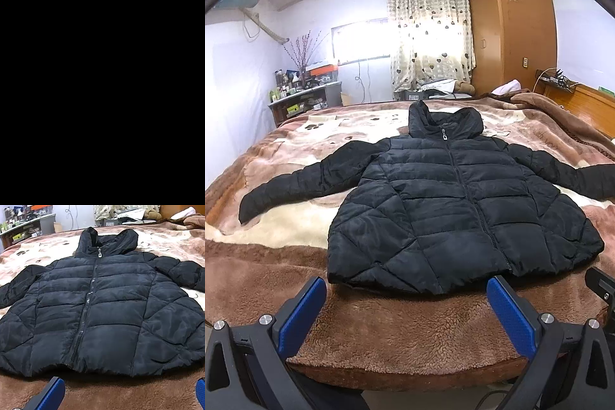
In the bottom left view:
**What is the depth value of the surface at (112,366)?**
21.5 centimetres from the camera.

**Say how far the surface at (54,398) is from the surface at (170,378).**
Straight line: 18.1 centimetres.

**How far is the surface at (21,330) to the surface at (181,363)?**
Approximately 33.2 centimetres.

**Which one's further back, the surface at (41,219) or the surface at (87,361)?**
The surface at (41,219) is farther.

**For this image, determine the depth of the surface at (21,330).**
Estimated at 32.3 centimetres.

